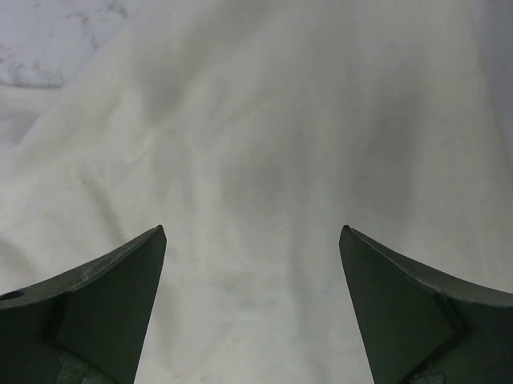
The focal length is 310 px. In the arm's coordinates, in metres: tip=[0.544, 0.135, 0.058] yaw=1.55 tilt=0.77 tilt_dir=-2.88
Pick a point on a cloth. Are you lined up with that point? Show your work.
Cloth: pixel (252, 127)
Where the gripper would land if it went straight down: (268, 219)
Gap right in the image ≈ -0.009 m
Gap up in the image ≈ 0.054 m
Image right, in the arm's axes = (cos(yaw), sin(yaw)) = (cos(1.55), sin(1.55)) = (0.021, 1.000)
Image up, in the arm's axes = (-sin(yaw), cos(yaw)) = (-1.000, 0.021)
Move = gap right * image right + gap up * image up = -0.009 * (0.021, 1.000) + 0.054 * (-1.000, 0.021) = (-0.054, -0.008) m
Target = tip + move = (0.544, 0.135) + (-0.054, -0.008) = (0.490, 0.127) m
Length of the move = sqrt((-0.054)^2 + (-0.008)^2) = 0.055 m
Lined up (within 0.02 m)? 0.055 >= 0.02, so no
